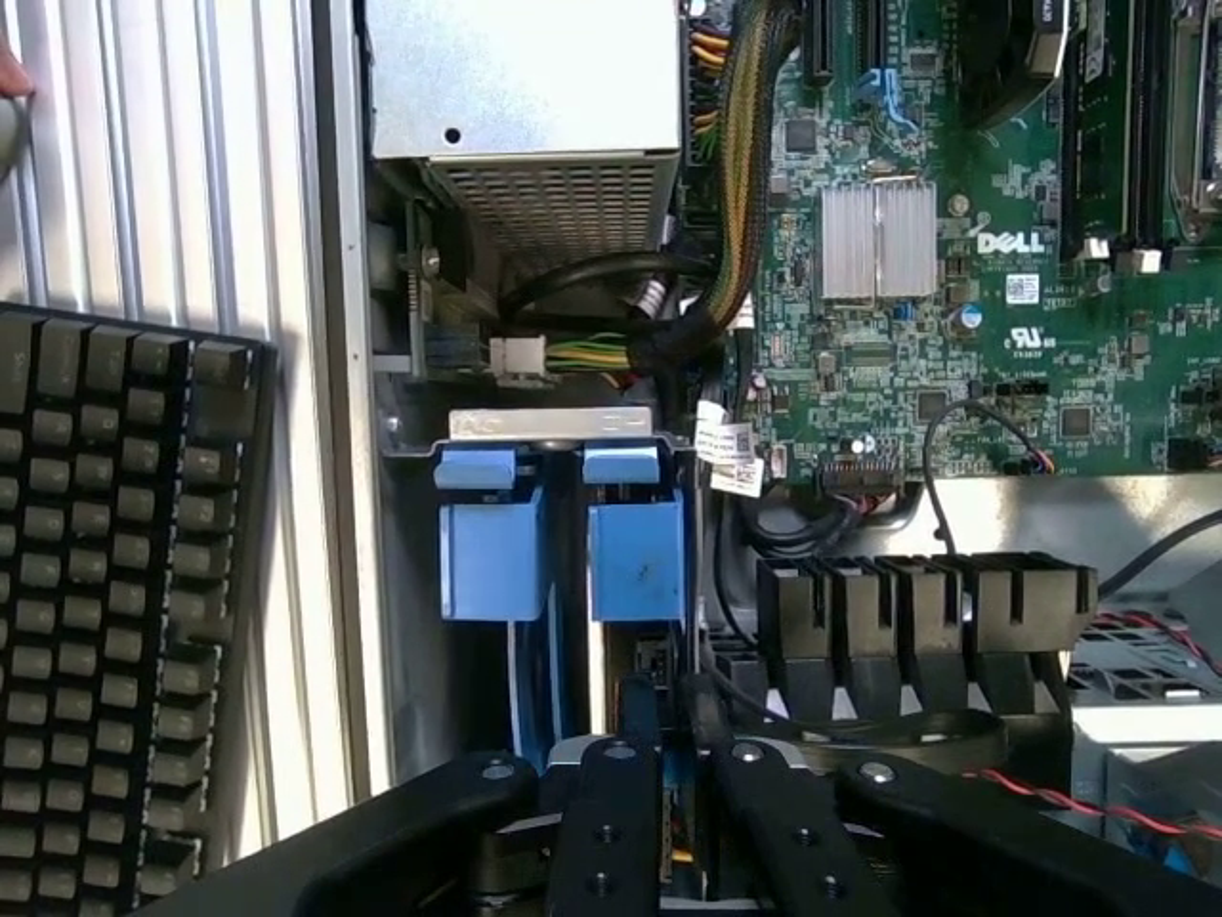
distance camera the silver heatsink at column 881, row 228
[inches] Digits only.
11.4
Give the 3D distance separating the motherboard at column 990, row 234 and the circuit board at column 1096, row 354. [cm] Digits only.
6.5
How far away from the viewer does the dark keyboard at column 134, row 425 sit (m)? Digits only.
0.294
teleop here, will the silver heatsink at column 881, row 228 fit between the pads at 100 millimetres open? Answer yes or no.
Yes.
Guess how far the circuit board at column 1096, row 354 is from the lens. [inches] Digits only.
11.8
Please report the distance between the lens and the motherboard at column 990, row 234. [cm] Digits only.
29.6
